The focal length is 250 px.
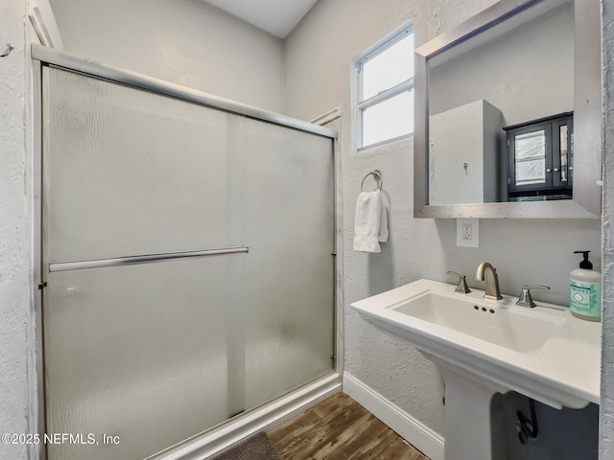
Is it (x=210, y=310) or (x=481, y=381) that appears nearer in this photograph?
(x=481, y=381)

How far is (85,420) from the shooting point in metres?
0.96

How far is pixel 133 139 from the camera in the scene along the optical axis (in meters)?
1.03

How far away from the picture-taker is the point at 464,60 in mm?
1015

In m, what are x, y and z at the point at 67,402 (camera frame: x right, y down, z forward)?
(-0.90, 0.64, 0.92)

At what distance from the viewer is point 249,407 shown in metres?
1.34

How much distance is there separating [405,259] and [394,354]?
52 cm

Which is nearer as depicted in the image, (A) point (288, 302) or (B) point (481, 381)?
(B) point (481, 381)

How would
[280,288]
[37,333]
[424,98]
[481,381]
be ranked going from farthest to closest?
1. [280,288]
2. [424,98]
3. [37,333]
4. [481,381]

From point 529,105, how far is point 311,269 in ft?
4.14

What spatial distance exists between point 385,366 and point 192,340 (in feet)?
3.36

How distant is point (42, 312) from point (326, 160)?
1531mm

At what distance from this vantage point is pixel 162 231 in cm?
110

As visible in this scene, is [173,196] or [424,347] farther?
[173,196]

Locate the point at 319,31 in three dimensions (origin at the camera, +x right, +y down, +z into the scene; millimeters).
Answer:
(92, -1410, 1742)

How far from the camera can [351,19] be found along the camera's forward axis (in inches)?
59.3

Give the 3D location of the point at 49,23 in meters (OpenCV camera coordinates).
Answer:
(-1.10, -0.88, 1.05)

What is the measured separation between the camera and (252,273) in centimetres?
137

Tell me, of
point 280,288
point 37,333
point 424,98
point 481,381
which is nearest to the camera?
point 481,381

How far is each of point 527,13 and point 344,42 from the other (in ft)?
3.24

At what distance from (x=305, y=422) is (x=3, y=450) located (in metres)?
1.19

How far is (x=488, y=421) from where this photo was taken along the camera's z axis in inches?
28.7

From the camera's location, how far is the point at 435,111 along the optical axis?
1.10 m
